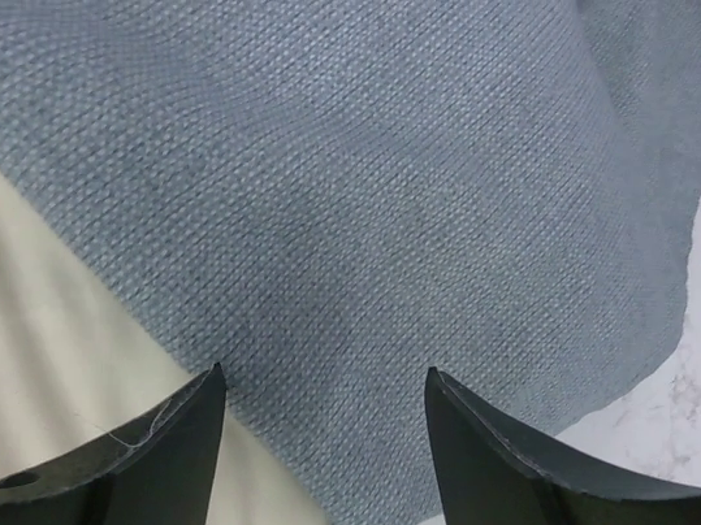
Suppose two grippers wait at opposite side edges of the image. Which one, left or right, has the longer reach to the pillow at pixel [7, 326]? right
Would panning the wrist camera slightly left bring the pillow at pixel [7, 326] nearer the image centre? yes
